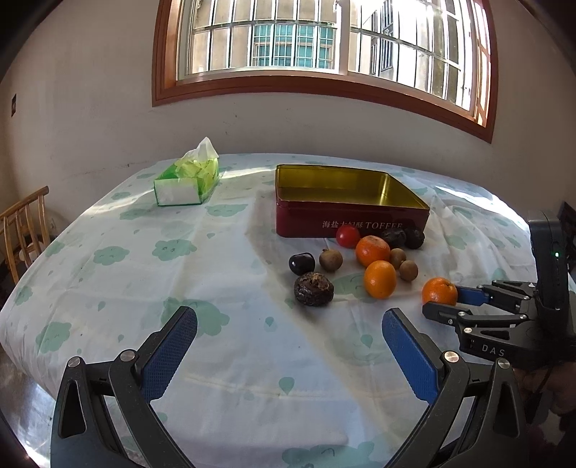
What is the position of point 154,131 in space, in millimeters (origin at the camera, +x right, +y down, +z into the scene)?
(-568, -473, 717)

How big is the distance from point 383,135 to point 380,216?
628mm

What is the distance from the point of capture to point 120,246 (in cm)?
25.6

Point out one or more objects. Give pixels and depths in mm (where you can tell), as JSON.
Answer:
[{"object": "wooden chair", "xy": [22, 230]}, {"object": "green tissue box", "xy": [187, 180], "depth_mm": 341}, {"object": "tablecloth", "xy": [144, 259], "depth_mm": 239}]

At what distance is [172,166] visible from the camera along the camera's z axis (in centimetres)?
35.8

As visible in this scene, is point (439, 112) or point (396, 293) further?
point (439, 112)

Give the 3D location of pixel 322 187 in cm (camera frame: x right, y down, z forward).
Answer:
(6.9, -11.5, 43.9)

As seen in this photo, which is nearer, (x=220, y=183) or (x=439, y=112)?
(x=220, y=183)

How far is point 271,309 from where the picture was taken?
0.19 metres

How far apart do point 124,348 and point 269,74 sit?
0.88 m

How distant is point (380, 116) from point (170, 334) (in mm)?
885

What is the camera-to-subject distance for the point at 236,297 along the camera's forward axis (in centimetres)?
20.2

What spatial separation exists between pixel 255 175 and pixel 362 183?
9.48 inches

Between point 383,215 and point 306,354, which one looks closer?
point 306,354

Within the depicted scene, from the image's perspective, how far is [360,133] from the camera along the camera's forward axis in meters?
0.73

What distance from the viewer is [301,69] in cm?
67.8

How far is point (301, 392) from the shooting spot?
133mm

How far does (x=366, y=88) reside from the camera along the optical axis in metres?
0.62
